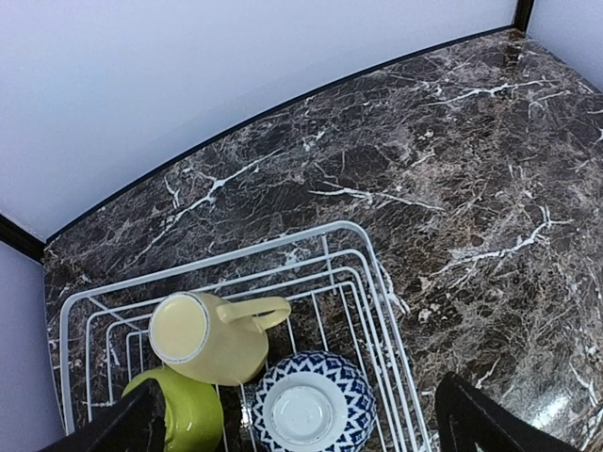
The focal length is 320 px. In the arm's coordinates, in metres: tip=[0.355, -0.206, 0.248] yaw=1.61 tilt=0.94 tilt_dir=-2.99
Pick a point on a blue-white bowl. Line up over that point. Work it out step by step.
Blue-white bowl: at (315, 399)
Where the gripper would land: (331, 394)
Offset right in the image ≈ -0.012 m
Offset up in the image ≈ -0.004 m
Image right, in the arm's axes = (cos(yaw), sin(yaw)) = (cos(1.61), sin(1.61)) = (-0.039, 0.999)
Image up, in the arm's axes = (-sin(yaw), cos(yaw)) = (-0.999, -0.039)
Move = offset right × image right + offset up × image up = -0.012 × (-0.039, 0.999) + (-0.004) × (-0.999, -0.039) = (0.004, -0.012) m
Goal = tip + move = (0.355, -0.206) + (0.004, -0.012) = (0.359, -0.218) m
Distance to move = √(0.004² + (-0.012)²) = 0.013 m
Already lined up (within 0.02 m)? 0.013 < 0.02, so yes
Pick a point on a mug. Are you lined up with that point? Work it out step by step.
Mug: at (210, 338)
Where the gripper would land: (331, 394)
Offset right in the image ≈ -0.081 m
Offset up in the image ≈ 0.040 m
Image right, in the arm's axes = (cos(yaw), sin(yaw)) = (cos(1.61), sin(1.61)) = (-0.039, 0.999)
Image up, in the arm's axes = (-sin(yaw), cos(yaw)) = (-0.999, -0.039)
Move = offset right × image right + offset up × image up = -0.081 × (-0.039, 0.999) + 0.040 × (-0.999, -0.039) = (-0.037, -0.082) m
Goal = tip + move = (0.355, -0.206) + (-0.037, -0.082) = (0.318, -0.288) m
Distance to move = √((-0.037)² + (-0.082)²) = 0.090 m
Lined up (within 0.02 m)? 0.090 ≥ 0.02, so no
